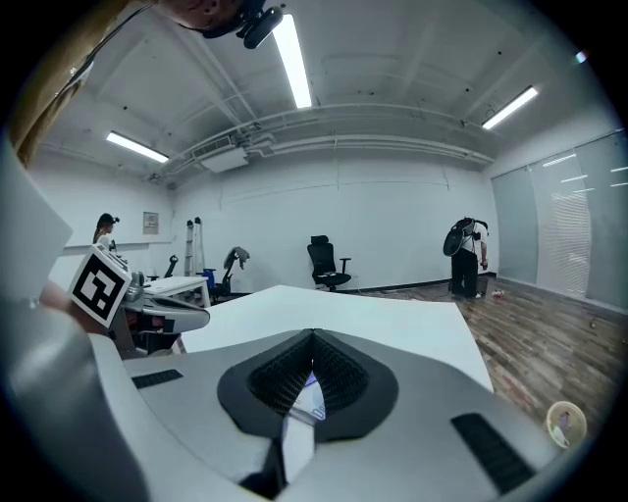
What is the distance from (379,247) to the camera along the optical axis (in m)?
2.555

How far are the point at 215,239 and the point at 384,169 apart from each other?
3689 millimetres

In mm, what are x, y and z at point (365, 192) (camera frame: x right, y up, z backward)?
(919, 1150, -2503)

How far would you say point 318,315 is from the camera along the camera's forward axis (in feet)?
1.610

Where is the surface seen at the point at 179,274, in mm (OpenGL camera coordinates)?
(-3296, -448, -2826)

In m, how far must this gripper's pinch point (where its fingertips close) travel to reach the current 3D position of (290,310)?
0.471

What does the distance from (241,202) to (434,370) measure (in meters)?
3.238

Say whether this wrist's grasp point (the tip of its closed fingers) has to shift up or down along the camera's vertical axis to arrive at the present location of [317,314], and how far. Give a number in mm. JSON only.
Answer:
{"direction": "down", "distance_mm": 152}

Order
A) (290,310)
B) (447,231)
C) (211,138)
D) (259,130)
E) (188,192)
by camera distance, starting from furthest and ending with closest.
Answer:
(188,192) → (447,231) → (259,130) → (211,138) → (290,310)

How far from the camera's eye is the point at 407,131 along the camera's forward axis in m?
2.159

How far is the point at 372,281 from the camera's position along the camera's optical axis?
2.614 m

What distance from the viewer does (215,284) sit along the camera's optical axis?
2143 mm

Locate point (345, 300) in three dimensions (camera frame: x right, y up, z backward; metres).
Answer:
(0.128, -0.188, -0.595)

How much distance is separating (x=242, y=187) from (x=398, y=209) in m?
3.059

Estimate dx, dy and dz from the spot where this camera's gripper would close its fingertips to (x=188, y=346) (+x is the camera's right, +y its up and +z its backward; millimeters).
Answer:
(-331, -191, -179)

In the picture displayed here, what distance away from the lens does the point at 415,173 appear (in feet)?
7.829

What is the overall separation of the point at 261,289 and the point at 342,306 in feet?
8.372

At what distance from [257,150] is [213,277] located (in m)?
2.243

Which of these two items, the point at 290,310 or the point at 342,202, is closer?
the point at 290,310

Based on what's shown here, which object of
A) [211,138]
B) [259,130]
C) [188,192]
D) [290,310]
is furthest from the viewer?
[188,192]

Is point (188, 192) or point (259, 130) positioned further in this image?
point (188, 192)

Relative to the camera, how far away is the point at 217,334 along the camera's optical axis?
361 mm

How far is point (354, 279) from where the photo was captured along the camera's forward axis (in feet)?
8.650

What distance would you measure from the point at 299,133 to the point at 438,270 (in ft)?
12.327

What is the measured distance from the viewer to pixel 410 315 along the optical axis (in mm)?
405

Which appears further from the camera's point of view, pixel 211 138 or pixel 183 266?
pixel 183 266

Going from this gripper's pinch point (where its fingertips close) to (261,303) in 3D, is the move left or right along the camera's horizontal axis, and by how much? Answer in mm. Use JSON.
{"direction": "left", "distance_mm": 231}
